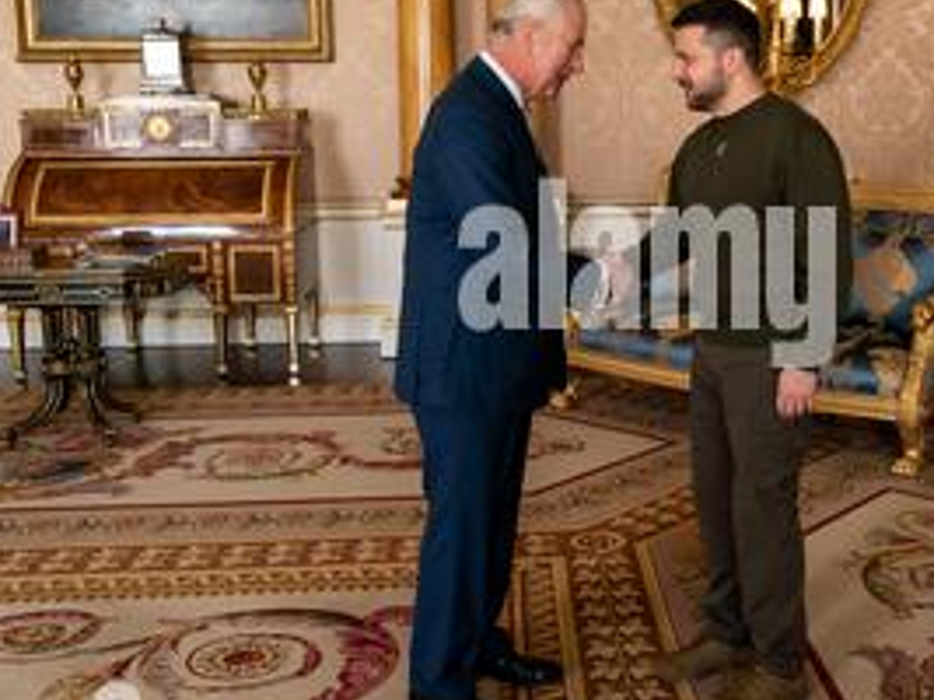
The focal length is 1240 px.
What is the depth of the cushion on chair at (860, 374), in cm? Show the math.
Edge pixels: (825, 373), (903, 379)
Physical span: about 30.0 cm
Apparent span = sqrt((903 - 825)^2 + (379 - 373)^2) = 78 px
Depth = focal length * physical span / apparent span = 1240 * 30.0 / 78 = 476.9 cm
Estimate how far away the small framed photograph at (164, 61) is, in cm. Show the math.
Edge pixels: (163, 18), (164, 94)
Physical span: about 40.7 cm
Apparent span = sqrt((164 - 163)^2 + (94 - 18)^2) = 76 px
Depth = focal length * physical span / apparent span = 1240 * 40.7 / 76 = 664.1 cm
